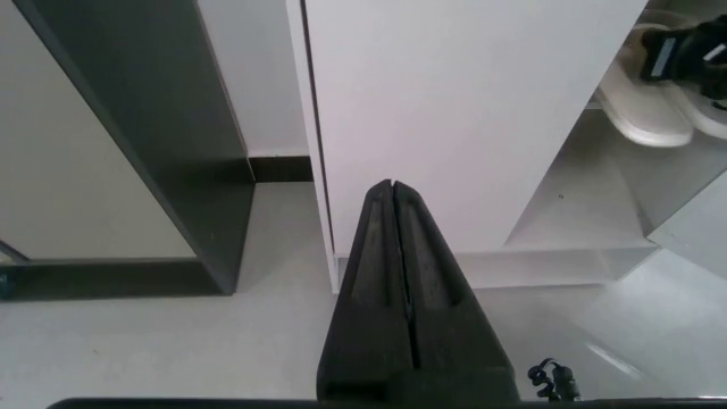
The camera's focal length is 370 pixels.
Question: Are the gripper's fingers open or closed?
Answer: closed

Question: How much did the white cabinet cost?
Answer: can't tell from the photo

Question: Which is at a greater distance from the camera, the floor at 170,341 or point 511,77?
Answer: The farther one is the floor at 170,341.

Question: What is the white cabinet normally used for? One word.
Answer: storage

